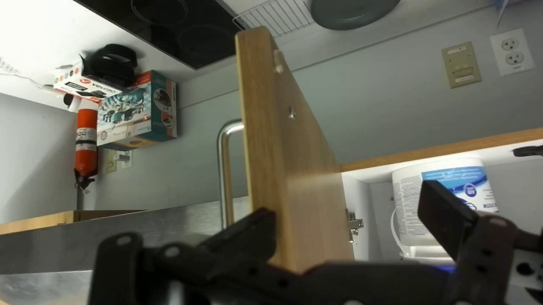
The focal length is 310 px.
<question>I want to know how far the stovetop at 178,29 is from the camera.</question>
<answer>Its depth is about 93.0 cm.</answer>
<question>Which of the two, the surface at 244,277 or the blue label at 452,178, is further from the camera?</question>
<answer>The blue label at 452,178 sits farther back.</answer>
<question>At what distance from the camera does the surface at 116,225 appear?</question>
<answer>Approximately 45.2 cm.</answer>
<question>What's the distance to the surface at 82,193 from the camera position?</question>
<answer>Maybe 142.7 cm.</answer>
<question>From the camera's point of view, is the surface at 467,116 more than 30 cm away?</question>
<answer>Yes</answer>
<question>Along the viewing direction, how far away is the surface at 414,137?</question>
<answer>Close to 86.3 cm.</answer>
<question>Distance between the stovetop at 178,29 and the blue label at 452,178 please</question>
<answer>Approximately 82.2 cm.</answer>
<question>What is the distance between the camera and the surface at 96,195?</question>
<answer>Looks like 143.5 cm.</answer>
